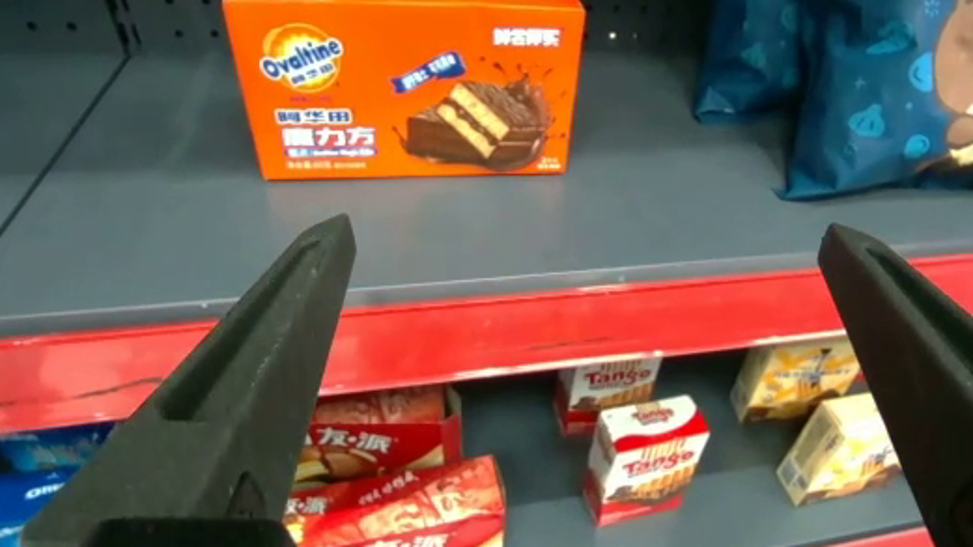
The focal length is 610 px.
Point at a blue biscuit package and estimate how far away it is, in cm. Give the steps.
Pixel: (747, 83)
Endpoints: (712, 22), (798, 22)
Size in pixels = 798 - 712 = 86 px
True size ~ 6.2 cm
Distance from the camera = focal length * true size / size in pixels = 610 * 6.2 / 86 = 44.0 cm
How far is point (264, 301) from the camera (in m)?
0.10
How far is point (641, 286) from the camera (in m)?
0.32
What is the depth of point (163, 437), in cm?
7.1
